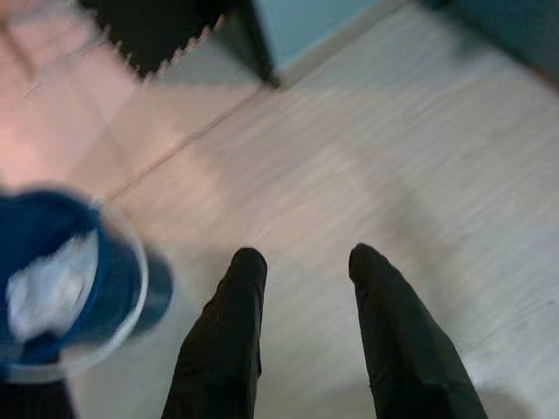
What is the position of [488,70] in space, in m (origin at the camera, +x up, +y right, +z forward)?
(0.314, 0.471, 0.820)

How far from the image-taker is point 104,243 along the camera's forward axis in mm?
538

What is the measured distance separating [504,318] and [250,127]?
669mm

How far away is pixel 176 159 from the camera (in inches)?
35.60

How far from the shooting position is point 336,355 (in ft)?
2.236

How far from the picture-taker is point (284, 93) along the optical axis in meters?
0.895

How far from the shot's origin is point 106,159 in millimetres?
949

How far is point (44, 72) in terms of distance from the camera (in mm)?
1103

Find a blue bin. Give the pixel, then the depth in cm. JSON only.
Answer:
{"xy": [79, 280], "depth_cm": 69.8}

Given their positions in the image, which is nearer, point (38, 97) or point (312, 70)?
point (312, 70)

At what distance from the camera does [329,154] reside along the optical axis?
0.819m

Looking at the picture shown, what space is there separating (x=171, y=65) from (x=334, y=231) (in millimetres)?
670

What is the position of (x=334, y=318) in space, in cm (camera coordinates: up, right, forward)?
(-22.1, 9.9, 70.6)

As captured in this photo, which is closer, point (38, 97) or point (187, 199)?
point (187, 199)

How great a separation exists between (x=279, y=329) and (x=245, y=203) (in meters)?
0.287

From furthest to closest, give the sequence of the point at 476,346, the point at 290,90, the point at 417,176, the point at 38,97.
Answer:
the point at 38,97 > the point at 290,90 > the point at 417,176 > the point at 476,346

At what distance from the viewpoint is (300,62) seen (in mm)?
857

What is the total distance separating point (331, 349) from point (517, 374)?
0.317 meters
